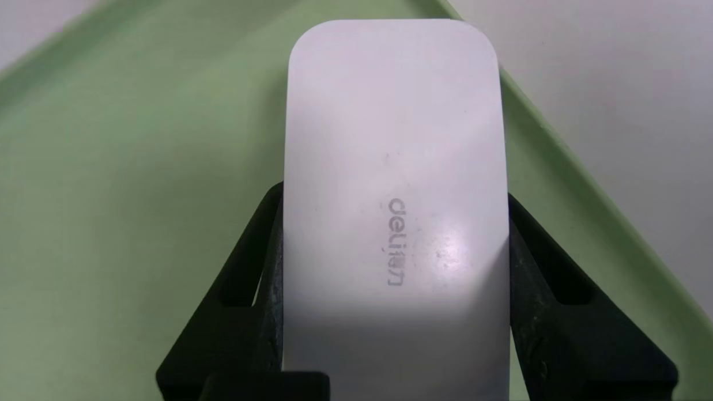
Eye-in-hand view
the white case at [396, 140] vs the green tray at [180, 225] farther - the green tray
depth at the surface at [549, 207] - 146 mm
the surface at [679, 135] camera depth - 149 mm
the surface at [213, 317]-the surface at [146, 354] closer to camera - the surface at [213, 317]
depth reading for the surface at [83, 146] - 160 mm
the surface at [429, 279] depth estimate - 99 mm
